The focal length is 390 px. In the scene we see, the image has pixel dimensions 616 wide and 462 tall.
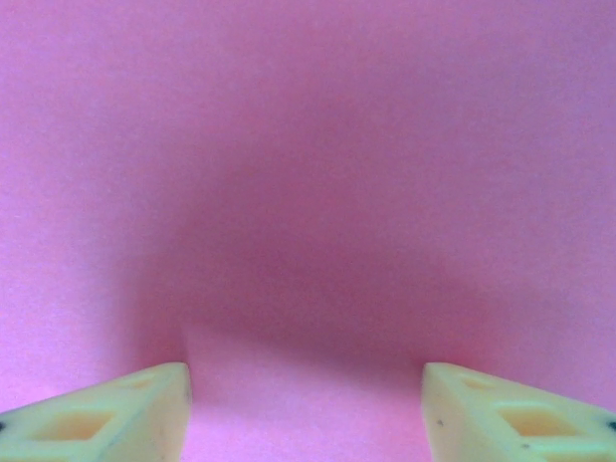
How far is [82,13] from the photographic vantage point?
0.220 feet

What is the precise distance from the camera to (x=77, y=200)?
77mm

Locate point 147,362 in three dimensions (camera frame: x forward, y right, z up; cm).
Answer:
(9.0, -3.7, -3.1)

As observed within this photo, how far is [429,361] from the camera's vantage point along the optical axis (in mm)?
90

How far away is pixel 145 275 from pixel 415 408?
2.77 inches

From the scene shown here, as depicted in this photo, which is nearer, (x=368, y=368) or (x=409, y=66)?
(x=409, y=66)

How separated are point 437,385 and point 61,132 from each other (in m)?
0.09

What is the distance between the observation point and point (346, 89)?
7.2 centimetres

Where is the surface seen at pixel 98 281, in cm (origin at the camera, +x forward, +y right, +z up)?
(8.3, -4.5, -1.1)

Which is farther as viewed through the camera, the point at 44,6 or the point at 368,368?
the point at 368,368

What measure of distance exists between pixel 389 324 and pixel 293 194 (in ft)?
0.12

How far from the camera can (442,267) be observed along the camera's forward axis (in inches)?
3.27

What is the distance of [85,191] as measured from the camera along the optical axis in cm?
7.7

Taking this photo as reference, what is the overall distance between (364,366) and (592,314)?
0.172 feet

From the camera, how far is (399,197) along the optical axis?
78 mm

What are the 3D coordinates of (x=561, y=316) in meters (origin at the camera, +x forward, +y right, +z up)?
(0.087, 0.057, -0.019)

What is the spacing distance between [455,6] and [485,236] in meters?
0.04

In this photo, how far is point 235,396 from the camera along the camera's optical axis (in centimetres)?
9.3

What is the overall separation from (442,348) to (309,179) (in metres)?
0.05

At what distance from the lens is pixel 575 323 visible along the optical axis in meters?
0.09
